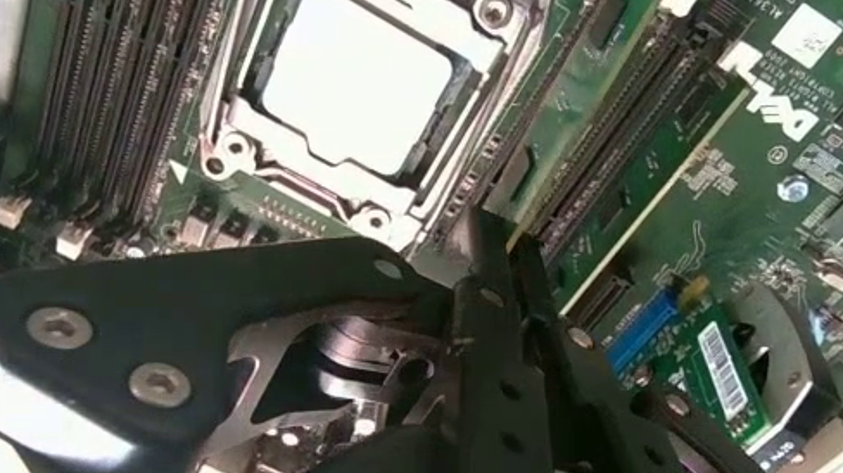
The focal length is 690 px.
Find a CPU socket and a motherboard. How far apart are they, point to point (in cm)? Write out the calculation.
CPU socket: pixel (375, 56), depth ≈ 18.0 cm
Motherboard: pixel (717, 87), depth ≈ 16.3 cm
Offset in the image plane ≈ 8.4 cm
Depth offset = 18.0 - 16.3 = 1.7 cm
Straight-line distance = sqrt(offset in the image plane^2 + depth offset^2) = sqrt(8.4^2 + 1.7^2) = 8.6 cm
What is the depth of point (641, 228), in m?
0.21
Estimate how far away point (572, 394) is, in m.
0.11
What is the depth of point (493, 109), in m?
0.19
